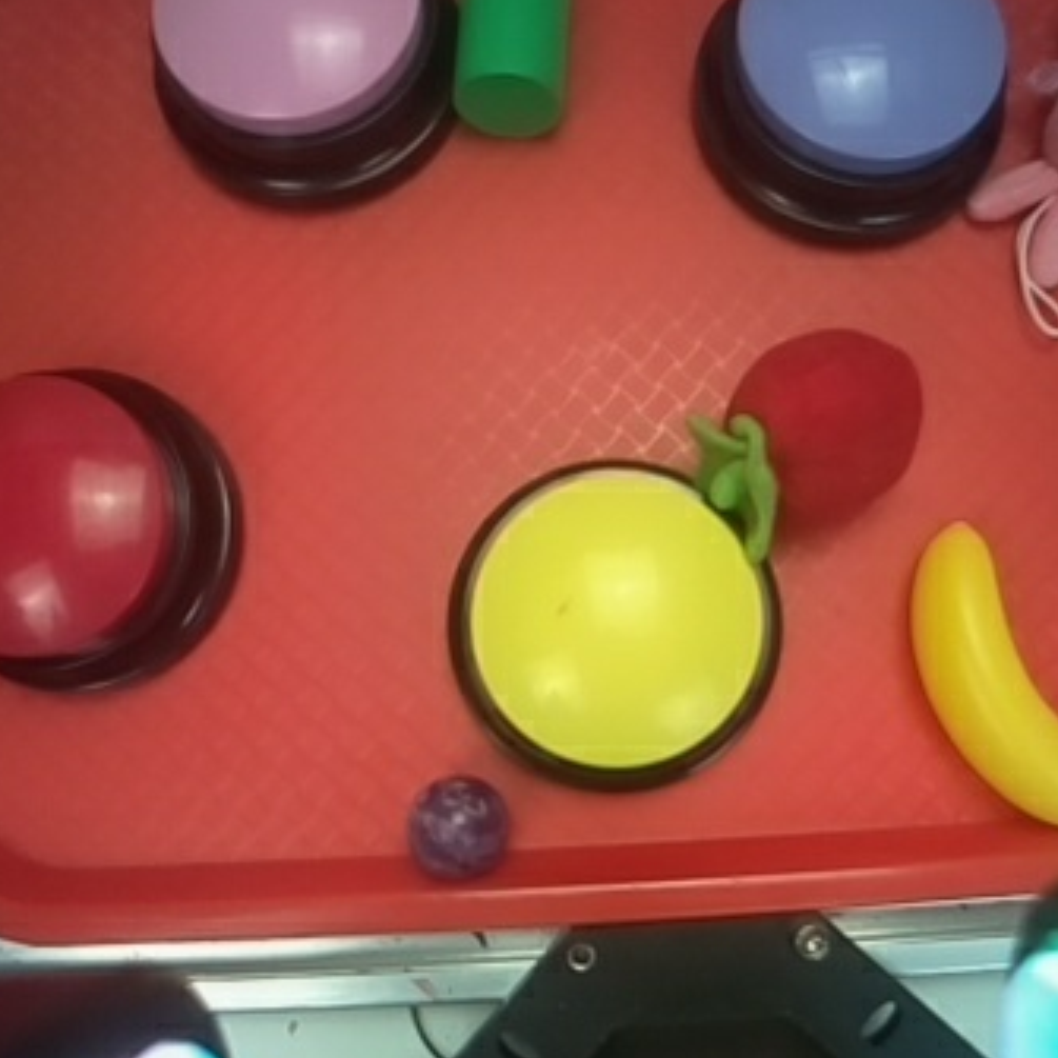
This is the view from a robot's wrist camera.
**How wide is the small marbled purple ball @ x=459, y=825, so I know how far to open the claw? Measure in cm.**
about 2.6cm

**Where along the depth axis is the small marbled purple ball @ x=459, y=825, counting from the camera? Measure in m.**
about 0.262m

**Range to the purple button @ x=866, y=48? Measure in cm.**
about 25.9cm

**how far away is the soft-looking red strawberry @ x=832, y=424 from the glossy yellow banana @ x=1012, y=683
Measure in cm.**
about 8.0cm

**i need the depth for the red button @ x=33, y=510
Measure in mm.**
about 241mm

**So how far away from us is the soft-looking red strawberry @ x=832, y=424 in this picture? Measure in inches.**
about 9.7in

